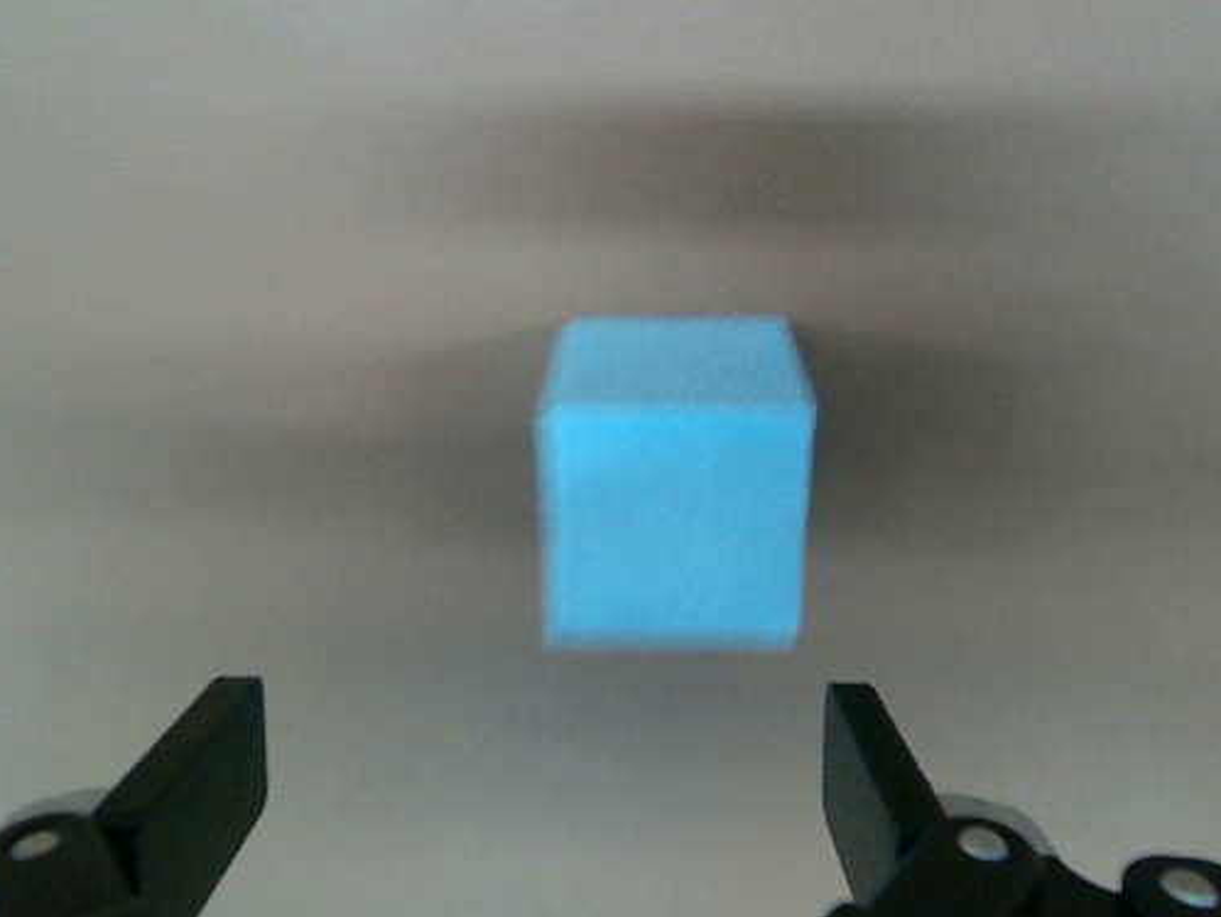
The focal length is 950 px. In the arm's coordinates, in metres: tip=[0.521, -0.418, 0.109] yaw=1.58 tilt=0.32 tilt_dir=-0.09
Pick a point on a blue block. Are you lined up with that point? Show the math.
Blue block: pixel (675, 422)
Where the gripper would land: (567, 540)
Error right in the picture ≈ 0.023 m
Error up in the picture ≈ 0.028 m
Picture right, in the arm's axes = (cos(yaw), sin(yaw)) = (cos(1.58), sin(1.58)) = (-0.009, 1.000)
Picture up, in the arm's axes = (-sin(yaw), cos(yaw)) = (-1.000, -0.009)
Move = error right · picture right + error up · picture up = 0.023 · (-0.009, 1.000) + 0.028 · (-1.000, -0.009) = (-0.028, 0.023) m
Goal = tip + move = (0.521, -0.418) + (-0.028, 0.023) = (0.493, -0.395) m
Distance to move = √((-0.028)² + 0.023²) = 0.036 m
Lined up (within 0.02 m)? 0.036 ≥ 0.02, so no
